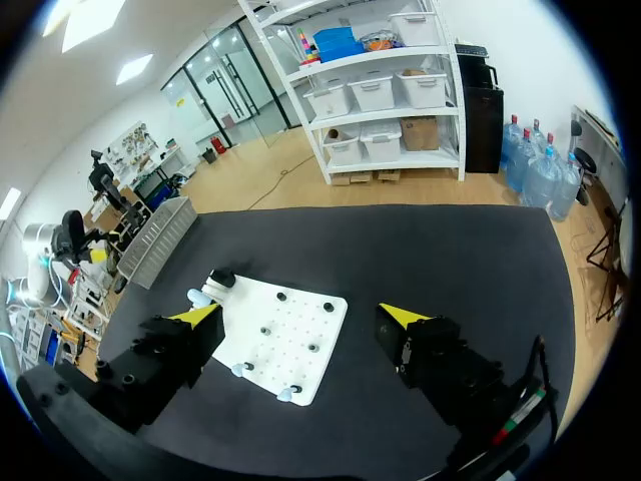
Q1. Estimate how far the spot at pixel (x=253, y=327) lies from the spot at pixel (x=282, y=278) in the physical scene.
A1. about 10 cm

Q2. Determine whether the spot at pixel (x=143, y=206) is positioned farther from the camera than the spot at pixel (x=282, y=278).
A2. yes

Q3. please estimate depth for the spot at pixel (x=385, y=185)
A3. about 155 cm

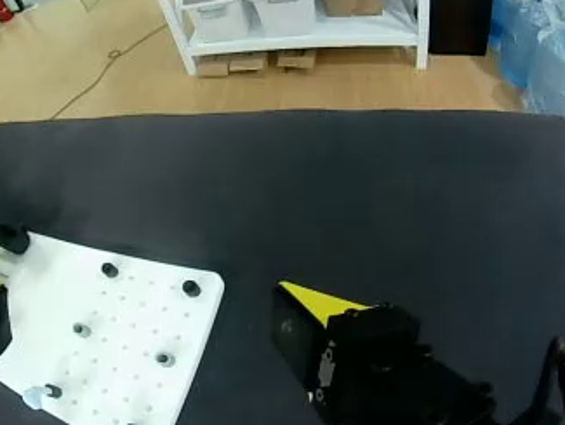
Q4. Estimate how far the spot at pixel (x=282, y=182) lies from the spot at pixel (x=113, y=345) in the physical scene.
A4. about 21 cm

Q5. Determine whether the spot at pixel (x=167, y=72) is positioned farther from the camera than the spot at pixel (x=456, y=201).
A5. yes

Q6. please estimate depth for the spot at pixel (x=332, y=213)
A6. about 32 cm

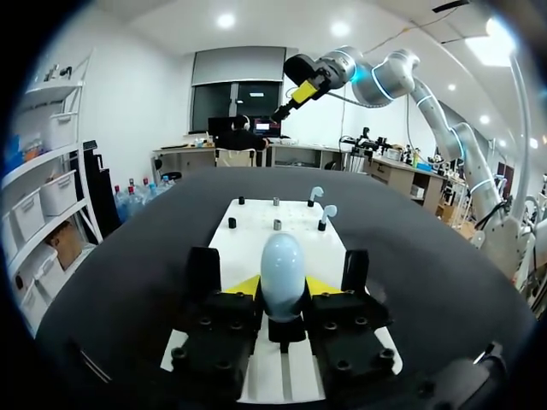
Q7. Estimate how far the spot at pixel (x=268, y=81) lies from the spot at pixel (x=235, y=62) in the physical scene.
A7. about 66 cm

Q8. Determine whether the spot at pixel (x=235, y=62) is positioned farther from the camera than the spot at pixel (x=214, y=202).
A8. yes

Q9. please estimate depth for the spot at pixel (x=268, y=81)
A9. about 231 cm

